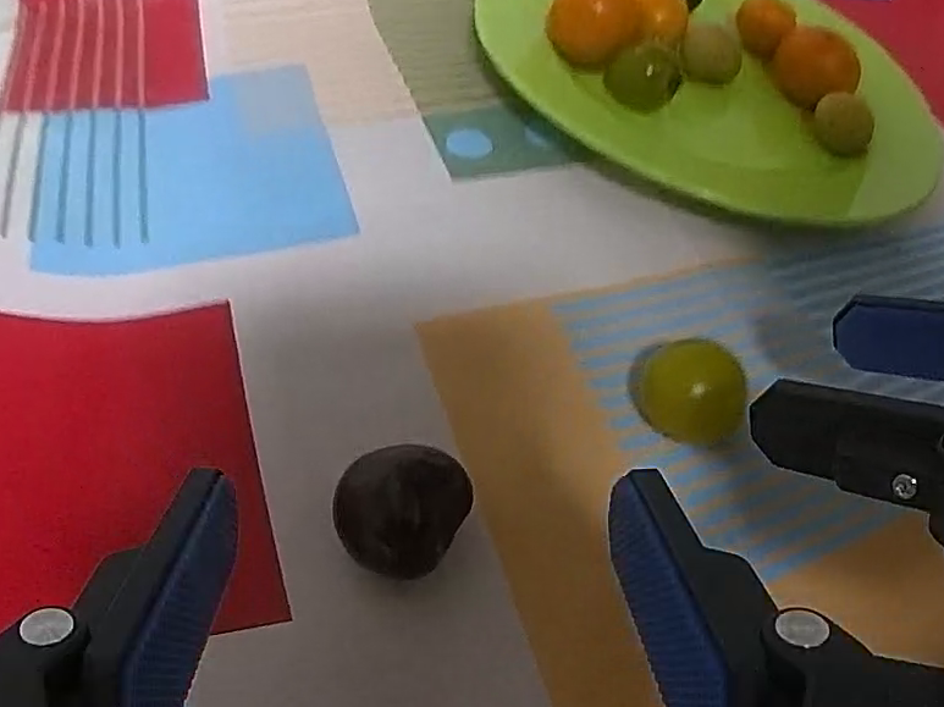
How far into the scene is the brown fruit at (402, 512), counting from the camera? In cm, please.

roughly 15.0 centimeters

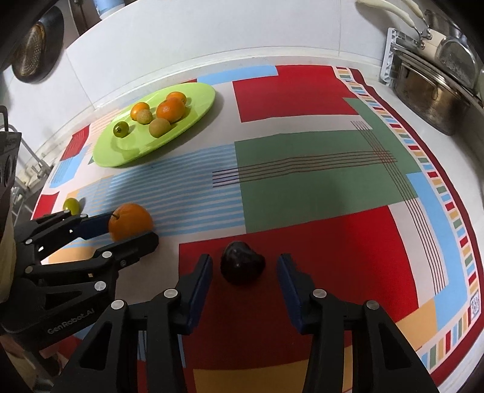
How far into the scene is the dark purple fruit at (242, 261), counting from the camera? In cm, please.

roughly 10.7 centimeters

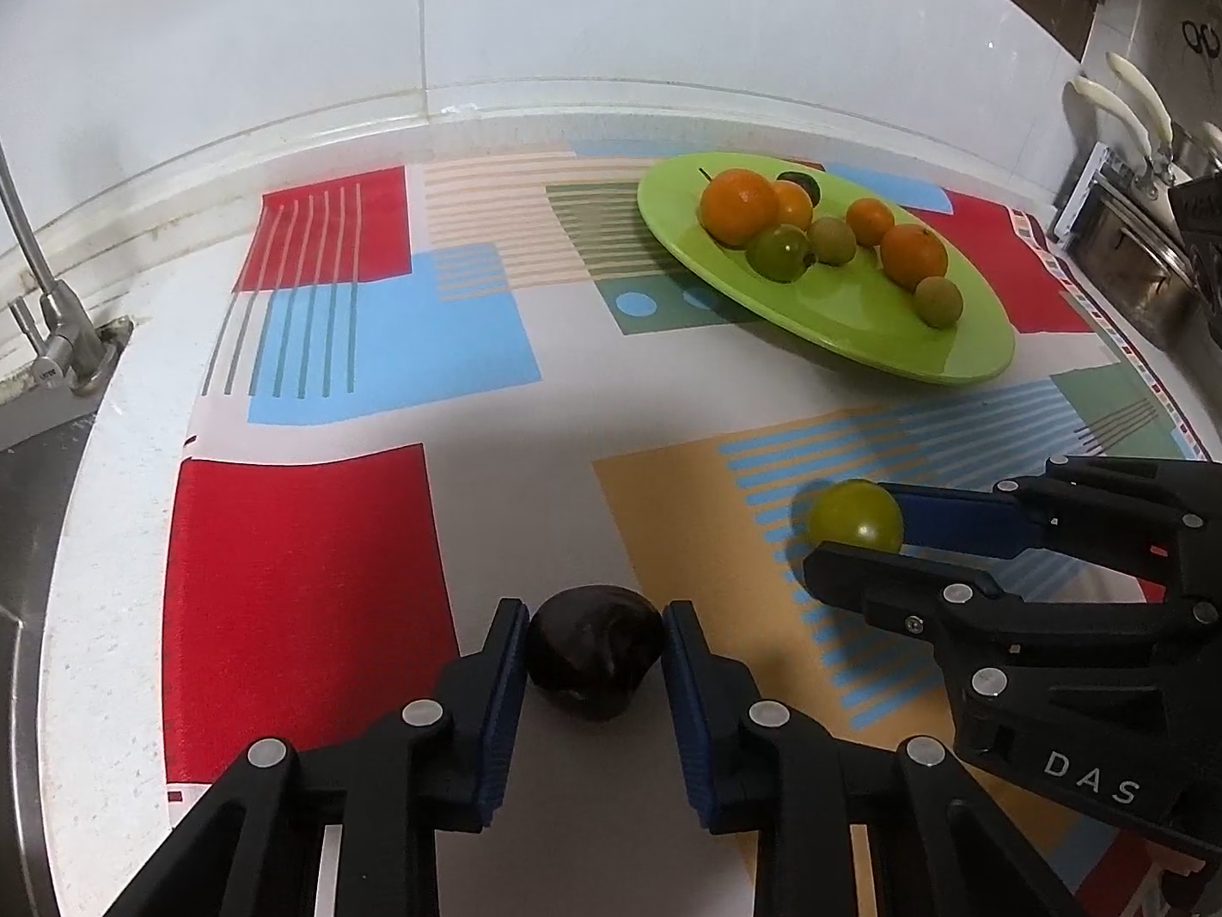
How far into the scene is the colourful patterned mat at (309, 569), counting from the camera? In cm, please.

roughly 12.8 centimeters

